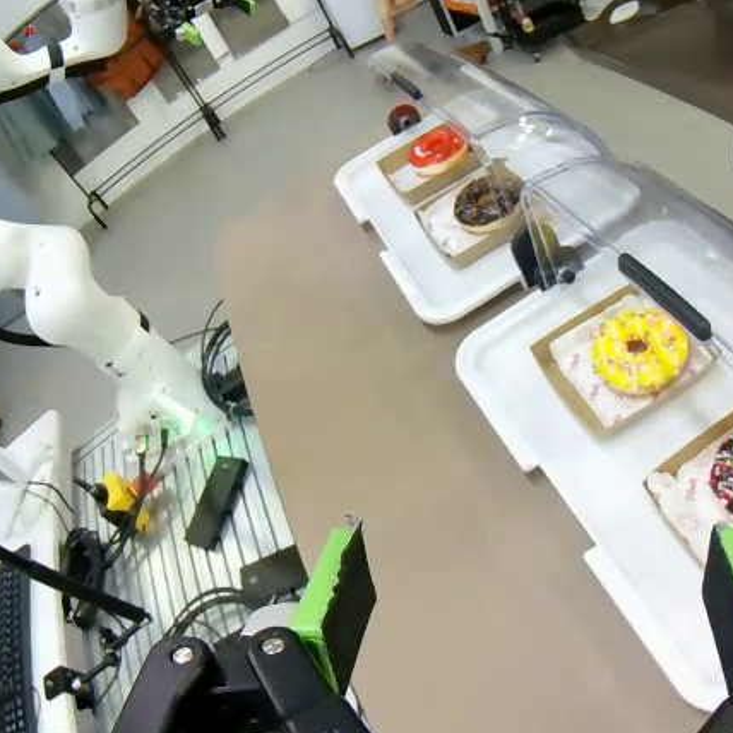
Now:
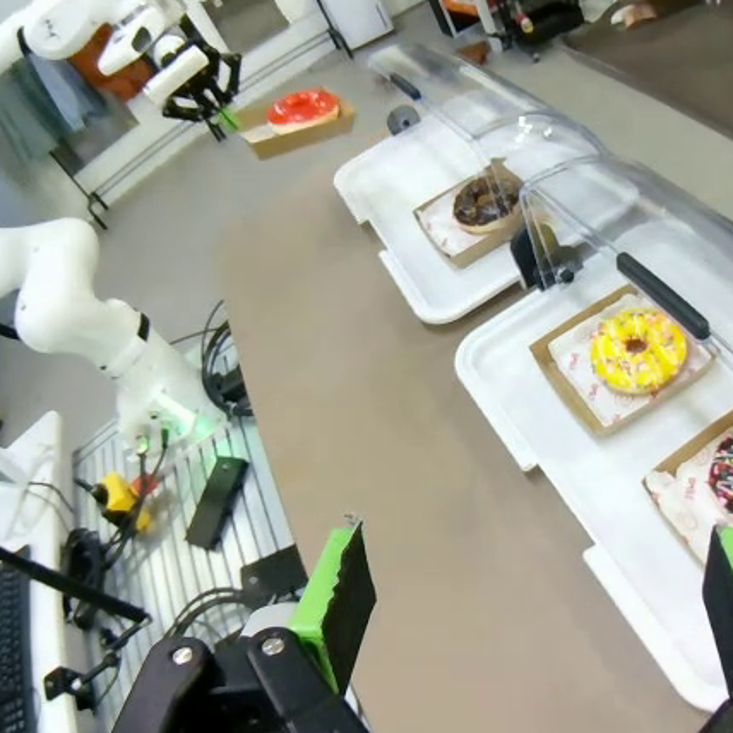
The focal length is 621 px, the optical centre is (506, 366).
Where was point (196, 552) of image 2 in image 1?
[195, 552]
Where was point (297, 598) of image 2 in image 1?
[297, 598]
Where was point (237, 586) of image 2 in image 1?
[237, 586]
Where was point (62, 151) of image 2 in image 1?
[62, 150]
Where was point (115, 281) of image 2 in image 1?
[115, 280]
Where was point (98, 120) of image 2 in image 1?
[98, 119]
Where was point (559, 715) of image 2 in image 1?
[559, 715]
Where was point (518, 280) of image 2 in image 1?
[519, 280]
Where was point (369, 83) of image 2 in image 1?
[369, 82]
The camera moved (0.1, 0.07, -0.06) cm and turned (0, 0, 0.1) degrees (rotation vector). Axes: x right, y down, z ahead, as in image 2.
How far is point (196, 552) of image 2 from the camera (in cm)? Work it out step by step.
In image 1: (195, 552)
Lens distortion: too large to triangulate
Estimated depth ≈ 82.1 cm
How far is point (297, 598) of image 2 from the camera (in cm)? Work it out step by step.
In image 1: (297, 598)
Lens distortion: too large to triangulate
Estimated depth ≈ 72.1 cm
